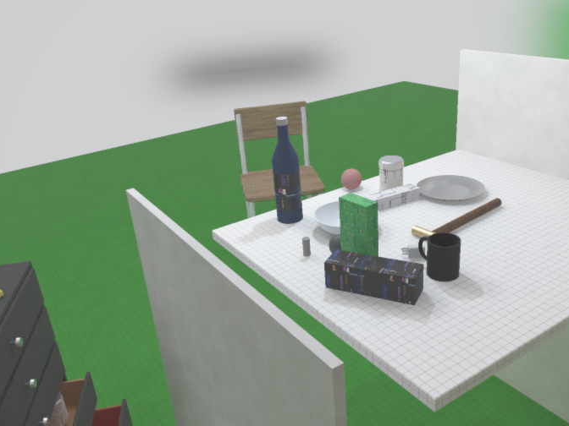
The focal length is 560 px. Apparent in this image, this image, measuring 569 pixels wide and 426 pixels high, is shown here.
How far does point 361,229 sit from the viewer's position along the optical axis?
1.274m

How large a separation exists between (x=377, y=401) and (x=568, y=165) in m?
1.130

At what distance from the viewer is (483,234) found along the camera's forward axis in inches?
57.28

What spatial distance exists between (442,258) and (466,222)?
0.311 m

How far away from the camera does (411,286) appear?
3.848 feet

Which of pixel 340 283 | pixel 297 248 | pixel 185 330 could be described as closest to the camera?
pixel 340 283

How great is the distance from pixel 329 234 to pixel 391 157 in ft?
1.217

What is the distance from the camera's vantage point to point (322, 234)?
1.533m

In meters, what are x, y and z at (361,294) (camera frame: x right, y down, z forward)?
(0.172, 0.182, 1.242)

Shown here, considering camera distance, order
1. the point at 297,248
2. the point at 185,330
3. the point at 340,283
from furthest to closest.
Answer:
the point at 297,248, the point at 185,330, the point at 340,283

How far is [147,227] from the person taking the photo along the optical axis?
137.3cm

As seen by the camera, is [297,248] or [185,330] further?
[297,248]

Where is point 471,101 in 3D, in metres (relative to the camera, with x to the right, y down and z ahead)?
(0.661, -0.397, 1.970)

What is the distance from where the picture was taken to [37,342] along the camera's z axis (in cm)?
179.8

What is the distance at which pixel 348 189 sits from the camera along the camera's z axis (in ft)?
5.942

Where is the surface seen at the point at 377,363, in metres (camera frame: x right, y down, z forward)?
(0.176, 0.285, 1.060)

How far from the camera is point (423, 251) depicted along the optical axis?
1.360 metres

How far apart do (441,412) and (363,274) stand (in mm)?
1163

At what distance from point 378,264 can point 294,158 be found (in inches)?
17.69

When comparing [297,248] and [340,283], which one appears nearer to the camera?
[340,283]

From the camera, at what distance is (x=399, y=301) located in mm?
1203

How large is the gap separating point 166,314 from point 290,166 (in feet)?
1.680
